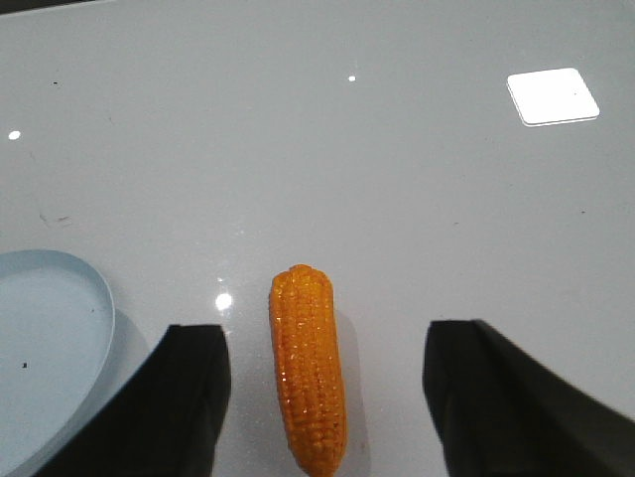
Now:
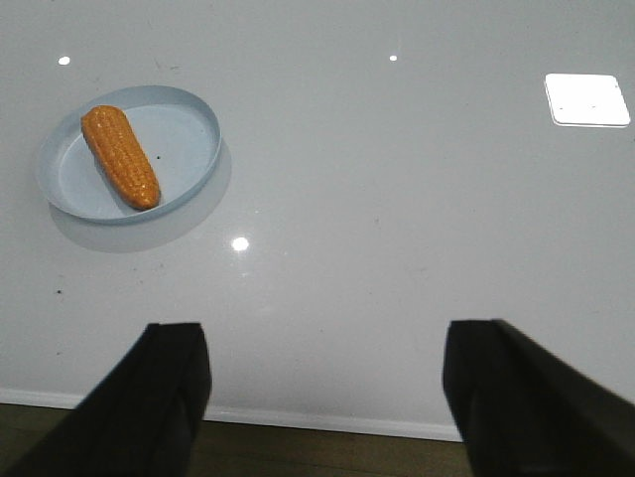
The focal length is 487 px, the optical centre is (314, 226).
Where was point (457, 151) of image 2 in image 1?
[456, 300]
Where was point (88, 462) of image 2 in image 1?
on the gripper
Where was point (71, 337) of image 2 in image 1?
out of view
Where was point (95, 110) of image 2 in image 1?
out of view
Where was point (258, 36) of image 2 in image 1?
[173, 155]
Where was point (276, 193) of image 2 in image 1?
hidden
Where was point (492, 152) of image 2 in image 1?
[504, 295]
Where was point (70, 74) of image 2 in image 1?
out of view
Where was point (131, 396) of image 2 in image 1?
on the gripper
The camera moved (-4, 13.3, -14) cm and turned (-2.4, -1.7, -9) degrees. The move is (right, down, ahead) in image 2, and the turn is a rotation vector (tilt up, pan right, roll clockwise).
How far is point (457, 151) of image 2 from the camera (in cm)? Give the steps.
In image 1: (456, 300)
Lens distortion: small
Without the rotation = (456, 300) rotated by (2.4, 1.7, 9) degrees = (459, 302)
Disparity in y = 302 - 151 = 151 px
Pixels from centre = 302 - 226 = 76 px
Depth = (focal length * move down - pixels from centre * move ahead) / disparity = (487 * 13.3 - 76 * (-14)) / 151 = (6477.1 - (-1064)) / 151 = 7541.1 / 151 = 49.9 cm
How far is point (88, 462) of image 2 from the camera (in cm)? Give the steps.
In image 1: it moves with the camera, so can't triangulate
Estimated depth ~ 7.2 cm
